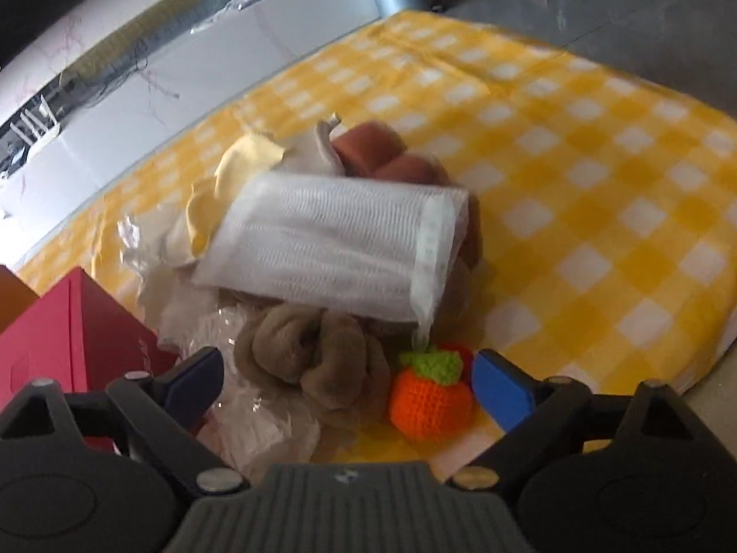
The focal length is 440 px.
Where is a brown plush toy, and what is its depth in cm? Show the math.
Location: (315, 350)
Edges: (249, 320), (387, 396)
Size in the image = √((387 − 249)² + (396 − 320)²) = 158 px
Real size ≈ 7.8 cm
Distance from the camera = focal length × real size / size in the image = 440 × 7.8 / 158 = 21.7 cm
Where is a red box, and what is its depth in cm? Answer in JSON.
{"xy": [75, 337], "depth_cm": 18.8}
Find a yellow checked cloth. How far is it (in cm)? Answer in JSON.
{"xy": [635, 211], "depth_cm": 25.4}
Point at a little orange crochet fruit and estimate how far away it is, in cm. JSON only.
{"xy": [428, 411], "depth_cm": 19.3}
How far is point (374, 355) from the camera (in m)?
0.208
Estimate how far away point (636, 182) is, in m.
0.268
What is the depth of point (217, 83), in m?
1.576
